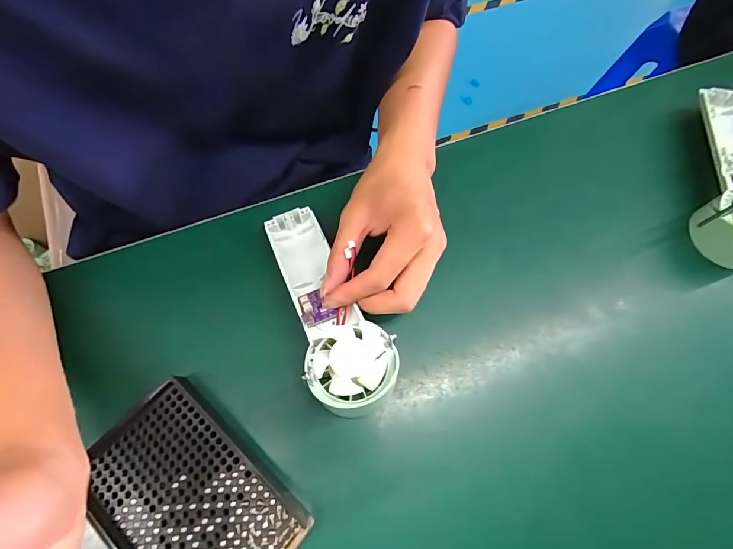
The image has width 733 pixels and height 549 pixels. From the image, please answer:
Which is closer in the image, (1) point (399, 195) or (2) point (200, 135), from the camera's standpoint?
(1) point (399, 195)

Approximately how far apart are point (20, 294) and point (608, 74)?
1.260 meters

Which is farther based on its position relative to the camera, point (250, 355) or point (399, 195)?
point (250, 355)

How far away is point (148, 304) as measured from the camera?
1.084ft

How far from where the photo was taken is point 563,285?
1.078ft

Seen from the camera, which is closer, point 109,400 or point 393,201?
point 393,201

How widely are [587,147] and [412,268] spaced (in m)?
0.265

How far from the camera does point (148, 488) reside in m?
0.251

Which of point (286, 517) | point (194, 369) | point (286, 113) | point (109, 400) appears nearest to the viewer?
point (286, 517)

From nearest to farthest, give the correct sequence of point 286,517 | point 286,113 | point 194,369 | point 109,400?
point 286,517 < point 109,400 < point 194,369 < point 286,113

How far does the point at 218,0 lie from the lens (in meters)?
0.228

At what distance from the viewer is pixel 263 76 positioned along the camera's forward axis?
0.316m

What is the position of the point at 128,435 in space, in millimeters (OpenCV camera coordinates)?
(-164, 111, 264)

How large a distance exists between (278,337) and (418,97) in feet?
0.832

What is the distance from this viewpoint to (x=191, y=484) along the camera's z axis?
10.00 inches

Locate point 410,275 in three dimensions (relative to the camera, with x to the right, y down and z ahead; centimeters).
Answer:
(3.1, 0.1, 26.8)

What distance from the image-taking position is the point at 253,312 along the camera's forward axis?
355 millimetres

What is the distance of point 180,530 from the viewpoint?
9.60 inches

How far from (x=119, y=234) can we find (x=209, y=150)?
0.142 metres

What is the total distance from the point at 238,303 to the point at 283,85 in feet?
0.656

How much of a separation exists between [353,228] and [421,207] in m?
0.052

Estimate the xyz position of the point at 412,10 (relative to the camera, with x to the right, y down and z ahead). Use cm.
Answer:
(3.7, -21.2, 30.7)

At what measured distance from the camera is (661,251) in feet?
1.127
